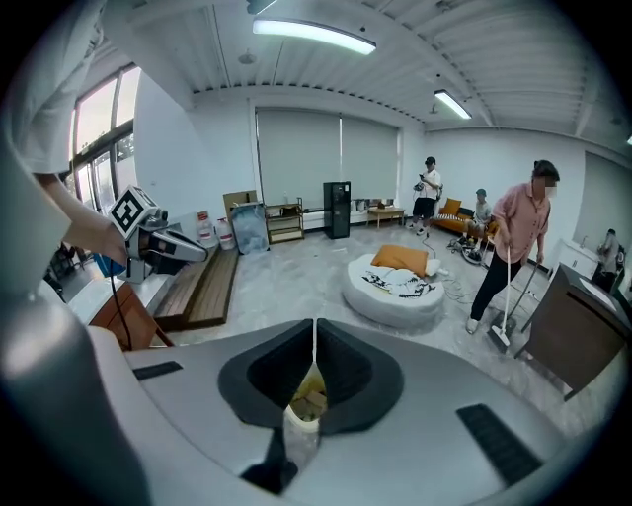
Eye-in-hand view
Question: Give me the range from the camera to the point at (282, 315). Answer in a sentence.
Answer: Measured from the camera, the point at (282, 315) is 119 centimetres away.

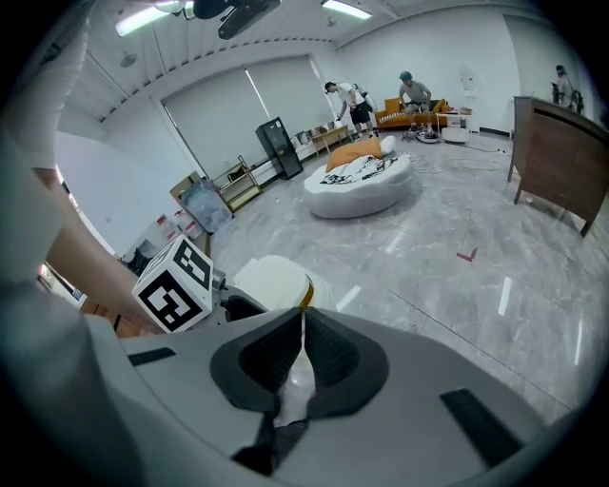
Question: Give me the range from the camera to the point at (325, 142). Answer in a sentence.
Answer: Measured from the camera, the point at (325, 142) is 260 centimetres away.

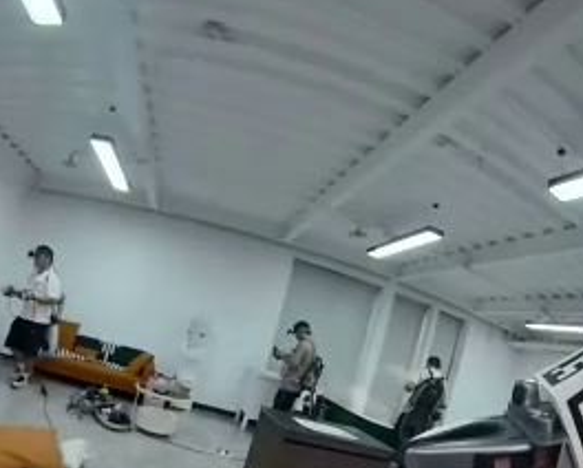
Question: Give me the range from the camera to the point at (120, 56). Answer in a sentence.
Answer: Measured from the camera, the point at (120, 56) is 198 centimetres away.

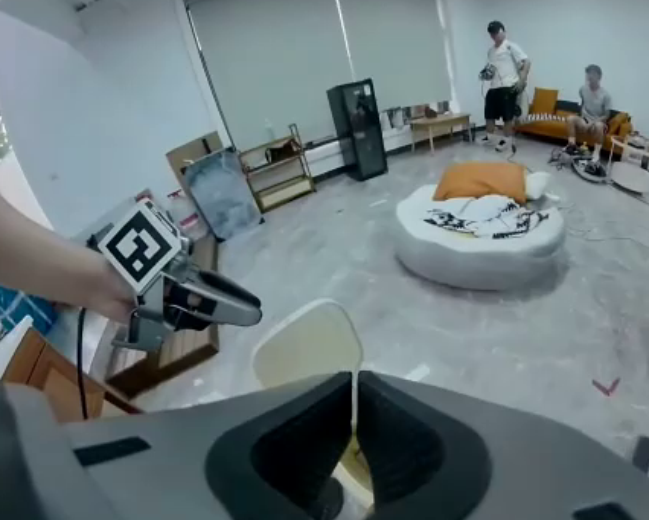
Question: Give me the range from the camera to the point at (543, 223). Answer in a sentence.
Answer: Measured from the camera, the point at (543, 223) is 76 centimetres away.

